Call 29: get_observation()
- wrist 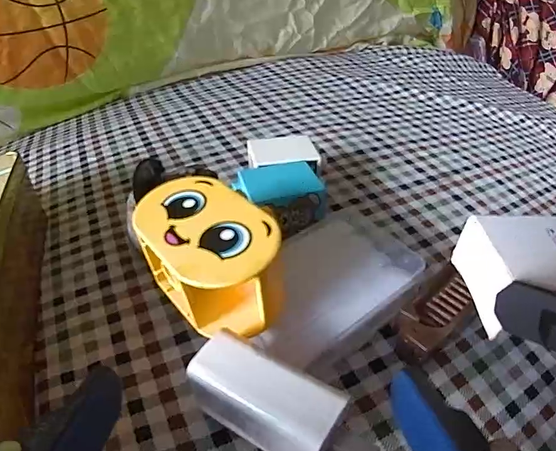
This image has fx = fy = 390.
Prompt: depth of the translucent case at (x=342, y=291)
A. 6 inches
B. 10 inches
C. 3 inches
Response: A. 6 inches

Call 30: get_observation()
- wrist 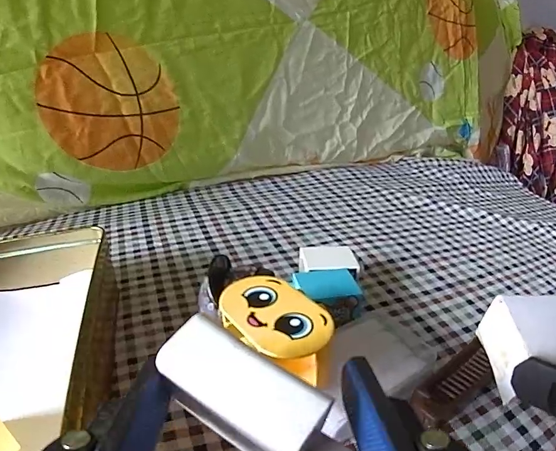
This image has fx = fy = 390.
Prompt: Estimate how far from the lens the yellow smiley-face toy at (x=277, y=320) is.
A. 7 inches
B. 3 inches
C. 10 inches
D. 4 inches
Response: A. 7 inches

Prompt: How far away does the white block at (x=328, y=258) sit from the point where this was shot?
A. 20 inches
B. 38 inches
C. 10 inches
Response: C. 10 inches

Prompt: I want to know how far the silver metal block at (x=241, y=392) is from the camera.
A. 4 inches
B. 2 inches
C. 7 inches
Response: A. 4 inches

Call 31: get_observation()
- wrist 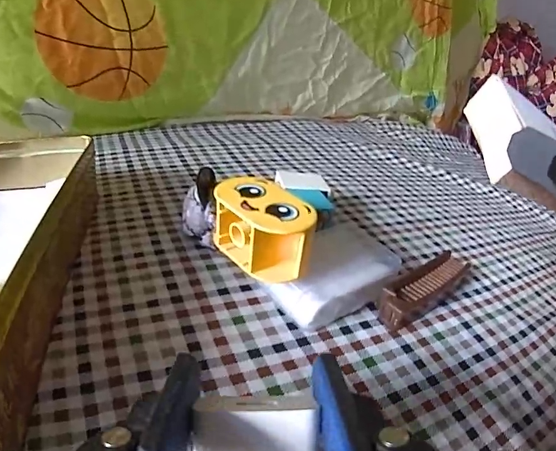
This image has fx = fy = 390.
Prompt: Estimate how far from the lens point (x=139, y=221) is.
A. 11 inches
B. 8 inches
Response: A. 11 inches

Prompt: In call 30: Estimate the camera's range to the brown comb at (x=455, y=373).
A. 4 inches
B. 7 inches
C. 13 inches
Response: B. 7 inches

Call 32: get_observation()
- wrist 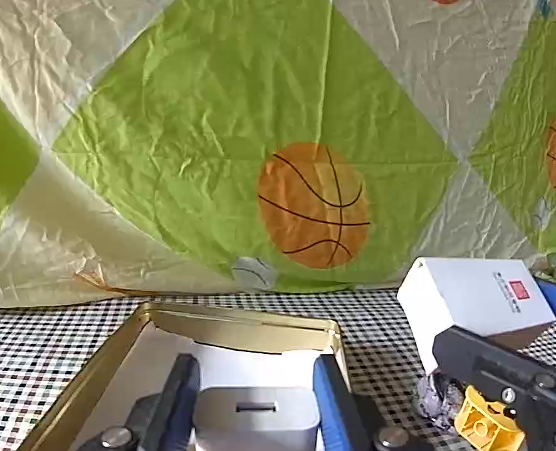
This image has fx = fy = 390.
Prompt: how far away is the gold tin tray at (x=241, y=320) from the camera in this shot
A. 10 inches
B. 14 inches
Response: B. 14 inches

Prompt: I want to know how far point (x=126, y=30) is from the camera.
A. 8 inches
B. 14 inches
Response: B. 14 inches

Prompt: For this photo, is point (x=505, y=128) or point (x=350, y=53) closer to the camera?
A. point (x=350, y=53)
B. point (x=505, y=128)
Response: A. point (x=350, y=53)

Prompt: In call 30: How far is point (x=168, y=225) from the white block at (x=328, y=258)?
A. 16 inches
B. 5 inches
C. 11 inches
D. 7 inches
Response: D. 7 inches

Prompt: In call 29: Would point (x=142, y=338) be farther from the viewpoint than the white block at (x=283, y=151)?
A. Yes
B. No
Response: B. No

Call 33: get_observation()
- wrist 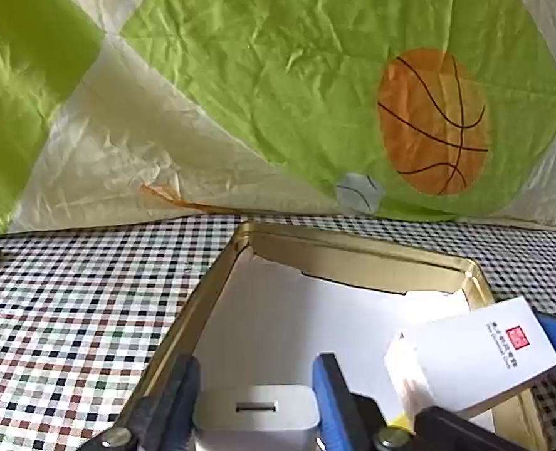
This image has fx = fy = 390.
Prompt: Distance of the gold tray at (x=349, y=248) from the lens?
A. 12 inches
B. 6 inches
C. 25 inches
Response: A. 12 inches

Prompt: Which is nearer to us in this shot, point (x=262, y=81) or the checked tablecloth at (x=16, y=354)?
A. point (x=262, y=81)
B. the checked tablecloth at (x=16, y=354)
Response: B. the checked tablecloth at (x=16, y=354)

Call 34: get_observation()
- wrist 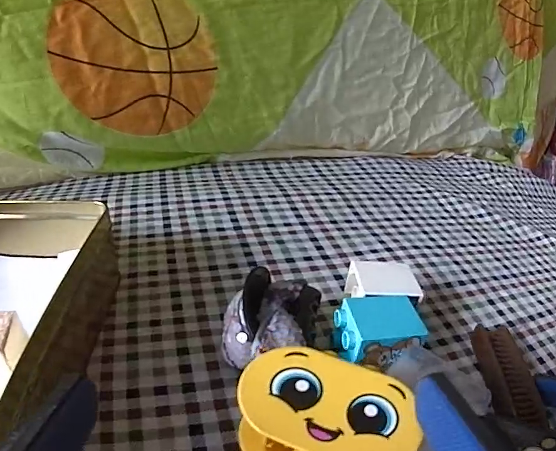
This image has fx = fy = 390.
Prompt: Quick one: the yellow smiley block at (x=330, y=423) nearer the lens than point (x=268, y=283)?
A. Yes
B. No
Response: A. Yes

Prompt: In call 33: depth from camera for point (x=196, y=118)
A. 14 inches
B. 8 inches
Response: A. 14 inches

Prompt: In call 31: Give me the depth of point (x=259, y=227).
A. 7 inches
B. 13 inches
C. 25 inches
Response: A. 7 inches

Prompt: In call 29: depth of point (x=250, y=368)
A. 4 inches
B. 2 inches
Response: A. 4 inches

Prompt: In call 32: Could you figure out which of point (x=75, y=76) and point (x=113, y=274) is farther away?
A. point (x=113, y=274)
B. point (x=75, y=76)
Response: A. point (x=113, y=274)

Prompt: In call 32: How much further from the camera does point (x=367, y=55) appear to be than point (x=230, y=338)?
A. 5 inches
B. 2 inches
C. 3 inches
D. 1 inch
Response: C. 3 inches

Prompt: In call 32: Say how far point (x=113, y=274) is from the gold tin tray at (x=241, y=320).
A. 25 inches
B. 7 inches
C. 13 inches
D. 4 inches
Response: B. 7 inches

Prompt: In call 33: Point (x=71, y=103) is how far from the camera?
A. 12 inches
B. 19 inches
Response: A. 12 inches

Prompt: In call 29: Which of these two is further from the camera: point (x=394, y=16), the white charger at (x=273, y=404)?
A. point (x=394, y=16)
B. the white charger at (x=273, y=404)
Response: A. point (x=394, y=16)

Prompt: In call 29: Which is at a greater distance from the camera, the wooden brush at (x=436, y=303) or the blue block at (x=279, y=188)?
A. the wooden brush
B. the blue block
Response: B. the blue block

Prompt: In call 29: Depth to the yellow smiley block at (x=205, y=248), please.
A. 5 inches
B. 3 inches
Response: A. 5 inches

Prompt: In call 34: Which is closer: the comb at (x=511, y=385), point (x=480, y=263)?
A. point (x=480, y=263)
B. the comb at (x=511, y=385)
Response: B. the comb at (x=511, y=385)

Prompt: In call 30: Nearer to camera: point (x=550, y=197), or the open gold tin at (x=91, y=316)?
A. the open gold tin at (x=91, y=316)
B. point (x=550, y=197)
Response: A. the open gold tin at (x=91, y=316)

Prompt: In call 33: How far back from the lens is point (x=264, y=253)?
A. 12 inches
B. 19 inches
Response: A. 12 inches

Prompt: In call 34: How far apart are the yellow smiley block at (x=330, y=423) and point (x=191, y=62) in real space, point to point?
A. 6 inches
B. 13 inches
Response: B. 13 inches

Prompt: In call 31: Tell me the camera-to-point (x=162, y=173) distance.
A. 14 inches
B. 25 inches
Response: A. 14 inches

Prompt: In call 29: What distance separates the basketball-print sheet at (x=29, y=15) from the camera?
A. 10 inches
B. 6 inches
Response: A. 10 inches

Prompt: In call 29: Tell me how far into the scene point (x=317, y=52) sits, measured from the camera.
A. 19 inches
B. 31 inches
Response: A. 19 inches

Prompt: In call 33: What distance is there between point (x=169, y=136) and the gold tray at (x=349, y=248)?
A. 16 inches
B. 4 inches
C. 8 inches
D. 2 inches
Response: C. 8 inches

